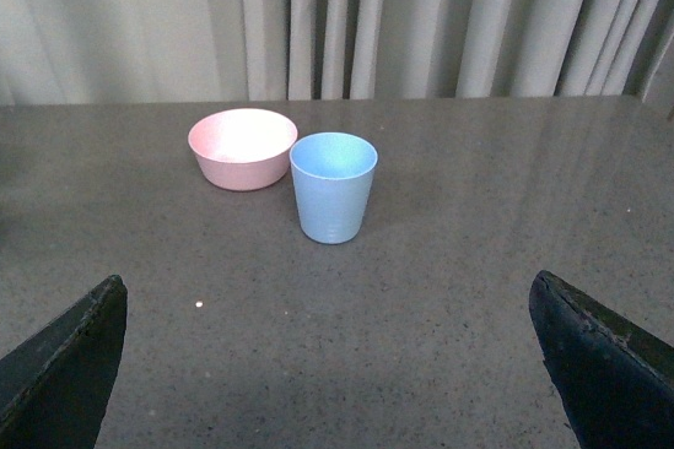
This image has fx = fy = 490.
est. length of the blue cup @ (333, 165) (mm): 104
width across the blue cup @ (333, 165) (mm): 65
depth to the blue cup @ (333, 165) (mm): 472
